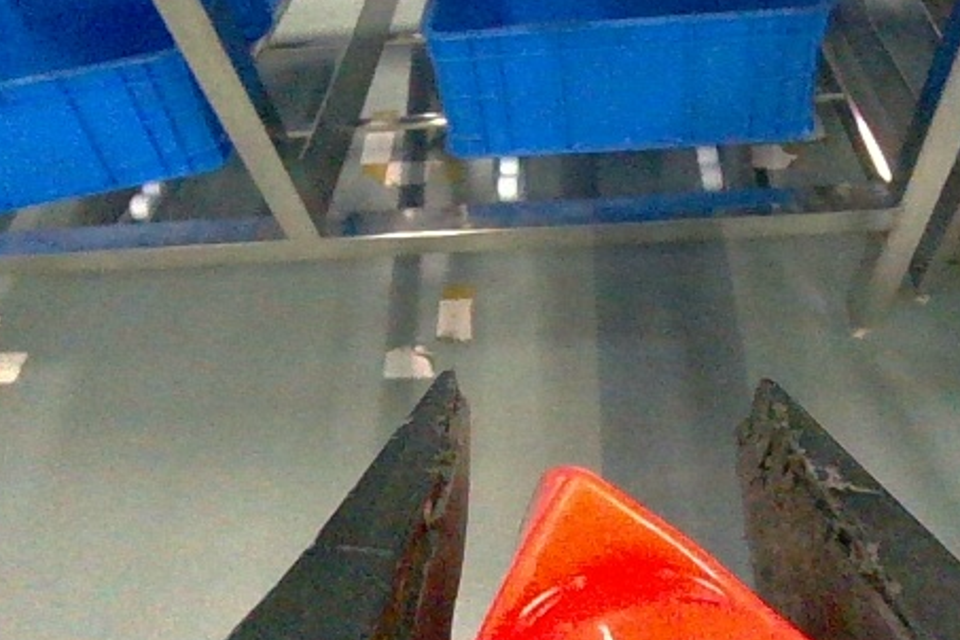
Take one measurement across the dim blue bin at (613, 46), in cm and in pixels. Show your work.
Physical size ≈ 41.0 cm
Opposite edges: (432, 57), (822, 35)
Size in the image = √((822 - 432)² + (57 - 35)²) = 391 px
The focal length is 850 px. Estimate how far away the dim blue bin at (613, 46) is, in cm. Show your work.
Distance from the camera = focal length × physical size / size in the image = 850 × 41.0 / 391 = 89.1 cm
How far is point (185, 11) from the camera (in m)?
0.70
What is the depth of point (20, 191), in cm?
100.9
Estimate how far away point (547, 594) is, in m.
0.09
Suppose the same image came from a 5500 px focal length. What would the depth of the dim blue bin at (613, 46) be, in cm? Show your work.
Distance from the camera = focal length × physical size / size in the image = 5500 × 41.0 / 391 = 576.7 cm
